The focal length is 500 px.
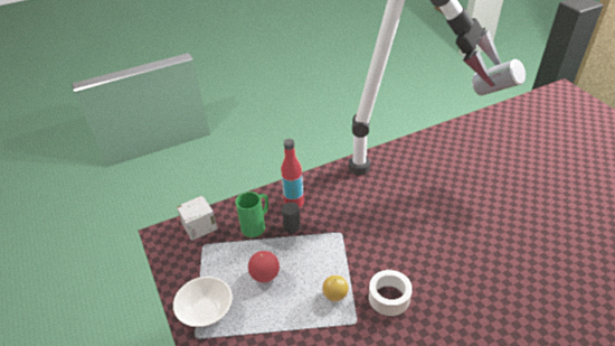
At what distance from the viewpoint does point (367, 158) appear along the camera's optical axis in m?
1.597

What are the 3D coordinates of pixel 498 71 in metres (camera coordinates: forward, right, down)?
(1.320, 0.499, -0.265)

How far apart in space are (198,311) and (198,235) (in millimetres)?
255

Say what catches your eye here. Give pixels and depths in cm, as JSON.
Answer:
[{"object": "cylinder", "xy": [291, 217], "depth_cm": 137.8}, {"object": "can", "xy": [500, 77], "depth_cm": 131.5}, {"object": "bowl", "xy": [202, 301], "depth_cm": 125.2}, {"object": "bottle", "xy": [292, 175], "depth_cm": 140.2}]

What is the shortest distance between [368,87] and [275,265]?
0.550 metres

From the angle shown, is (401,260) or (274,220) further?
(274,220)

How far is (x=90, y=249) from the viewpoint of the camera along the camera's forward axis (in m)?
2.403

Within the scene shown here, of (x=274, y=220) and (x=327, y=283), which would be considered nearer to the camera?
(x=327, y=283)

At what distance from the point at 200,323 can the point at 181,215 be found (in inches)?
12.73

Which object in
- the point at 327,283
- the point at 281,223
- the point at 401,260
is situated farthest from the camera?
the point at 281,223

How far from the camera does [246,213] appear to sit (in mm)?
1348

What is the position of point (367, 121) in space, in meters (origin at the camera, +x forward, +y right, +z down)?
(1.469, 0.175, -0.149)

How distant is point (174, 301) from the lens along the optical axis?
47.57 inches

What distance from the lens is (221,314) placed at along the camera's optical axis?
121.1 cm

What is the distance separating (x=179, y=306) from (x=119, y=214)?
1512 millimetres

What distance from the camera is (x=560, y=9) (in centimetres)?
194.6

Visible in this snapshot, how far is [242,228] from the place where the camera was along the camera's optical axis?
1.411m

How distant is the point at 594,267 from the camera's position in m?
1.288
